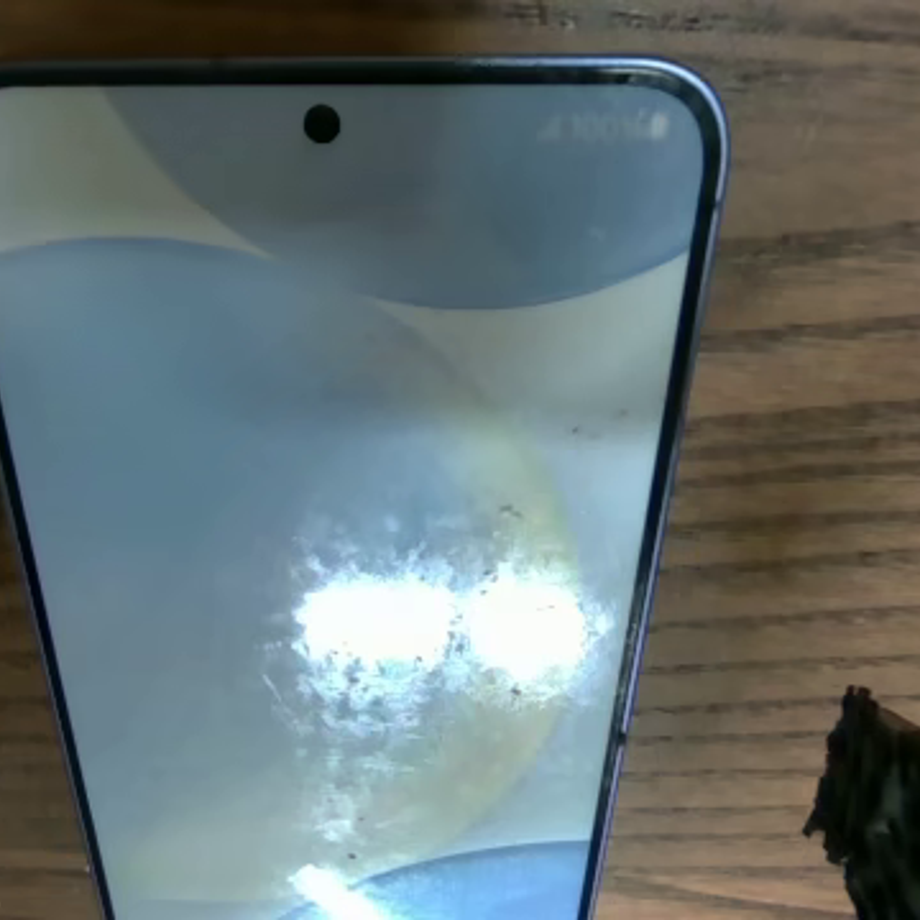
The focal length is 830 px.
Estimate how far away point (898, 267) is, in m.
0.090
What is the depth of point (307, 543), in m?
0.096
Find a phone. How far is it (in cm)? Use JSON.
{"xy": [336, 269], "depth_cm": 8.3}
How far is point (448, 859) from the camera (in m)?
0.121
